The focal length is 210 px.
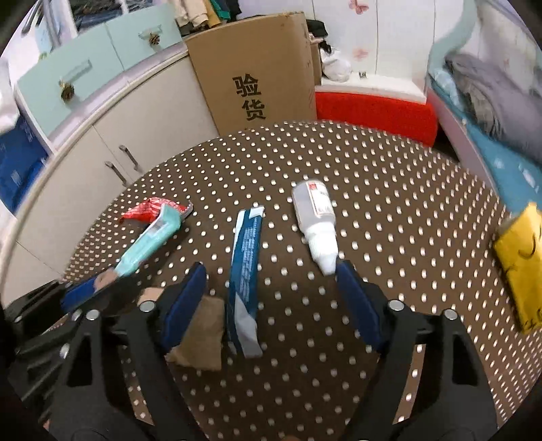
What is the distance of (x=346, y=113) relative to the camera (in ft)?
3.45

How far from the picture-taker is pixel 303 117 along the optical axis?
0.83m

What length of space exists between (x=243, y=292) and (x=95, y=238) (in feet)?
0.67

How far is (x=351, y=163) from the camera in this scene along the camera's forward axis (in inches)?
6.74

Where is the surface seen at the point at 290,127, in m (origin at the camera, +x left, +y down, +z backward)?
(-0.019, -0.090, -0.217)

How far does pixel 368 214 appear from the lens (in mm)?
142

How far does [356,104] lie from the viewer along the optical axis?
98.6 centimetres

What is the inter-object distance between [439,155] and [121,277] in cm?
29.1

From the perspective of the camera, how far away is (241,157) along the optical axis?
7.90 inches

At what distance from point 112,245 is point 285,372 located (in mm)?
198

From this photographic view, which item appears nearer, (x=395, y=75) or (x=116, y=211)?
(x=116, y=211)

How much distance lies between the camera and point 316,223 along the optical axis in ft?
0.40

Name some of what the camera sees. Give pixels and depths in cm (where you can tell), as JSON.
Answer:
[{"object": "brown paper scrap", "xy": [203, 336], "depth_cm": 9.8}, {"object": "white dropper bottle", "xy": [317, 221], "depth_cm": 12.2}, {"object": "teal wrapper", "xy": [149, 237], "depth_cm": 12.2}, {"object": "red wrapper", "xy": [146, 209], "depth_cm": 15.3}, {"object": "yellow packet", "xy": [518, 265]}, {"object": "blue wrapper", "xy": [246, 268], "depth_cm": 12.6}]

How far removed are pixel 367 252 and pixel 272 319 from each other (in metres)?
0.07

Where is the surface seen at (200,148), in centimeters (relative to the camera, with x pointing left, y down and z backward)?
(8.4, -7.1, -22.5)

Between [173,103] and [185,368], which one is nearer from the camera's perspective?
[185,368]

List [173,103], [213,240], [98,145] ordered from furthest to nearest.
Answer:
[173,103] → [98,145] → [213,240]

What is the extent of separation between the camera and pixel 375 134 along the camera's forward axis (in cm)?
18.9
